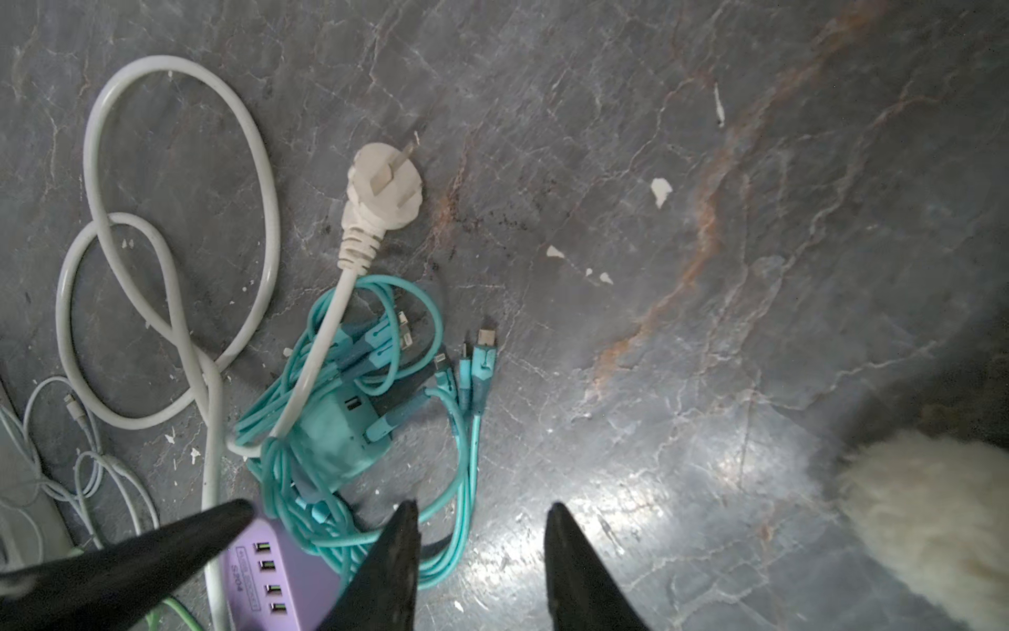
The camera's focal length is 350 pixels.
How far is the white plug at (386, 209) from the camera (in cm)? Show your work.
Physical size ≈ 3.2 cm
Opposite edges: (345, 204), (417, 214)
Size in the image = √((417 − 345)² + (214 − 204)²) = 73 px
Distance = focal length × physical size / size in the image = 350 × 3.2 / 73 = 15.3 cm
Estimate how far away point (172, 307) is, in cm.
22.7
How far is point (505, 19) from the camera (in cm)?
15.5
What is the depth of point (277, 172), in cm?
19.9
